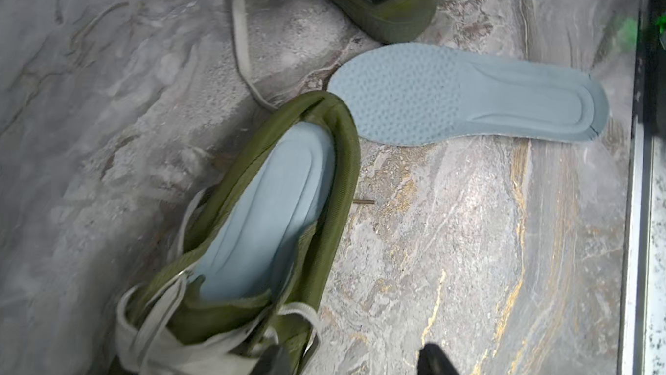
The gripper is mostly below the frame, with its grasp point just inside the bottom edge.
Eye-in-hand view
how much further does the gripper need to advance to be level with the light blue insole seen at column 421, row 94
(Unit: centimetres) Tell me briefly. 21.7 centimetres ahead.
Which horizontal and vertical shift centers the end effector on the light blue insole seen at column 421, row 94, in centimetres? Tell me briefly. 5.4 centimetres right and 2.2 centimetres up, roughly.
